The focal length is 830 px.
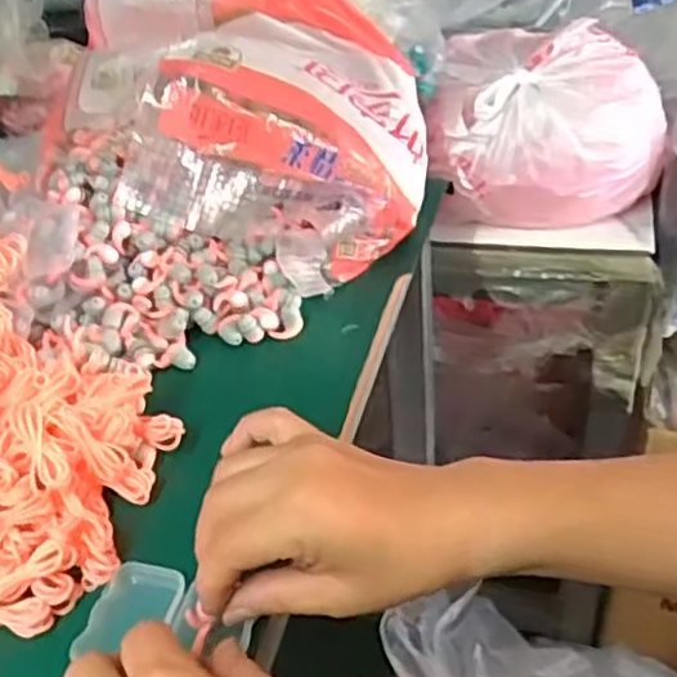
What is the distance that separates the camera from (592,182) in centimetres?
70.0

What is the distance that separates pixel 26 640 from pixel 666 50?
792 mm

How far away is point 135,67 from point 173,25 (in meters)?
0.064

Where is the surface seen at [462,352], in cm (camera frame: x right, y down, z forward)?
(12.7, 1.4, 85.6)

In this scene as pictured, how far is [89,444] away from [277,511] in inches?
5.56

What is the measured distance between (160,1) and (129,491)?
1.330ft

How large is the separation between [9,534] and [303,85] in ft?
1.192

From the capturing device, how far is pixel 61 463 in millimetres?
403

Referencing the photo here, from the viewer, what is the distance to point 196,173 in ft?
1.858

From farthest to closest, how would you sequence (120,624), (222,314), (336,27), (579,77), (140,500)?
(579,77), (336,27), (222,314), (140,500), (120,624)

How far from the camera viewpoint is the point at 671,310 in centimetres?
72.6

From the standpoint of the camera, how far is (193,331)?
1.766 feet

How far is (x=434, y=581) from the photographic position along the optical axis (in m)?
0.329

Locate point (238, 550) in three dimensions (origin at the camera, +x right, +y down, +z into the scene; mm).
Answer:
(-40, 84, 325)

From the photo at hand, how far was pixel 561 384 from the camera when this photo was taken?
1.441 metres

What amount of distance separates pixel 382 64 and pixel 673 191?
0.284 m

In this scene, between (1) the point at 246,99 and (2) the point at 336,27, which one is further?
(2) the point at 336,27

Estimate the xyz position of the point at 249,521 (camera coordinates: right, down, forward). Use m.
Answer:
(-0.035, 0.072, 0.324)

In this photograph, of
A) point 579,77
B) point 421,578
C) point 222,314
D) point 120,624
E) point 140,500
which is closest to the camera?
point 421,578

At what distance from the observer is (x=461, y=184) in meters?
0.720

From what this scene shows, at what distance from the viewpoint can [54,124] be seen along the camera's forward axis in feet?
2.012

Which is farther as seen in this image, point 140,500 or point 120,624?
point 140,500
